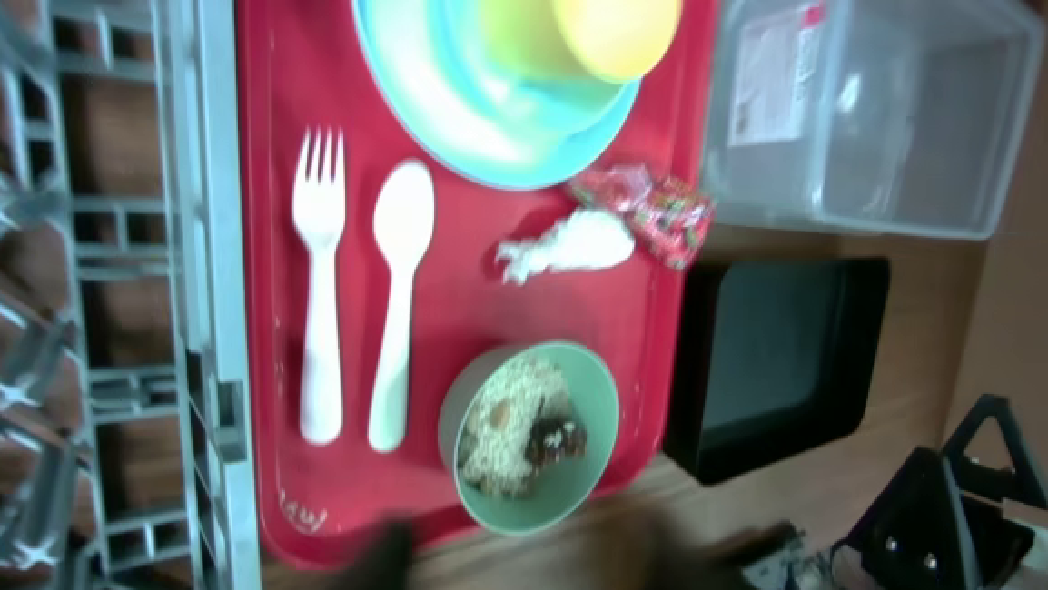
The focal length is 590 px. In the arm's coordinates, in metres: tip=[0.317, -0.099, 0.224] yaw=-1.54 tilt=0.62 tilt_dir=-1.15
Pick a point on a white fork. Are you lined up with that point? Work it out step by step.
White fork: pixel (320, 184)
Going straight down, the gripper lands at: (261, 303)
Gap right in the image: about 0.033 m
Gap up in the image: about 0.057 m
Image right, in the arm's axes = (cos(yaw), sin(yaw)) = (cos(-1.54), sin(-1.54)) = (0.031, -1.000)
Image up, in the arm's axes = (-sin(yaw), cos(yaw)) = (1.000, 0.031)
Move = gap right * image right + gap up * image up = 0.033 * (0.031, -1.000) + 0.057 * (1.000, 0.031) = (0.058, -0.031) m
New position = tip + move = (0.317, -0.099) + (0.058, -0.031) = (0.375, -0.130) m
Distance to move = sqrt(0.058^2 + (-0.031)^2) = 0.066 m
Lined up (within 0.02 m)? 0.066 >= 0.02, so no
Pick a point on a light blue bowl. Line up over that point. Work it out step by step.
Light blue bowl: pixel (511, 160)
Going straight down, the gripper lands at: (261, 303)
Gap right in the image: about 0.140 m
Gap up in the image: about 0.072 m
Image right, in the arm's axes = (cos(yaw), sin(yaw)) = (cos(-1.54), sin(-1.54)) = (0.031, -1.000)
Image up, in the arm's axes = (-sin(yaw), cos(yaw)) = (1.000, 0.031)
Move = gap right * image right + gap up * image up = 0.140 * (0.031, -1.000) + 0.072 * (1.000, 0.031) = (0.076, -0.138) m
New position = tip + move = (0.317, -0.099) + (0.076, -0.138) = (0.393, -0.237) m
Distance to move = sqrt(0.076^2 + (-0.138)^2) = 0.158 m
Already lined up (within 0.02 m)? 0.158 >= 0.02, so no
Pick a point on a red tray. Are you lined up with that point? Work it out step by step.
Red tray: pixel (333, 487)
Going straight down, the gripper lands at: (261, 303)
Gap right in the image: about 0.030 m
Gap up in the image: about -0.109 m
Image right, in the arm's axes = (cos(yaw), sin(yaw)) = (cos(-1.54), sin(-1.54)) = (0.031, -1.000)
Image up, in the arm's axes = (-sin(yaw), cos(yaw)) = (1.000, 0.031)
Move = gap right * image right + gap up * image up = 0.030 * (0.031, -1.000) + (-0.109) * (1.000, 0.031) = (-0.108, -0.033) m
New position = tip + move = (0.317, -0.099) + (-0.108, -0.033) = (0.209, -0.132) m
Distance to move = sqrt((-0.108)^2 + (-0.033)^2) = 0.113 m
Lined up (within 0.02 m)? 0.113 >= 0.02, so no
